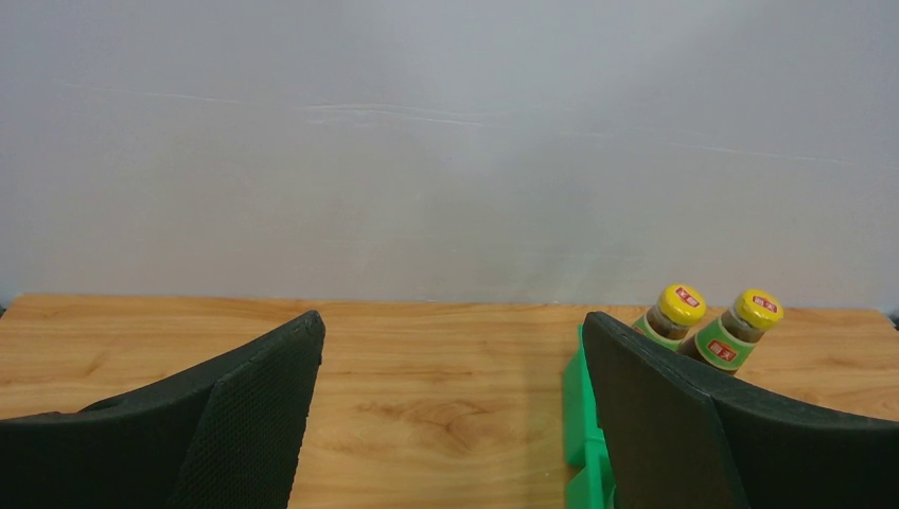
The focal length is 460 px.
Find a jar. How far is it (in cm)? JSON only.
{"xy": [666, 322], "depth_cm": 34.6}
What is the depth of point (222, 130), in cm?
35.9
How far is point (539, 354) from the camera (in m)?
0.518
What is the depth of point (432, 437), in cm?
43.0
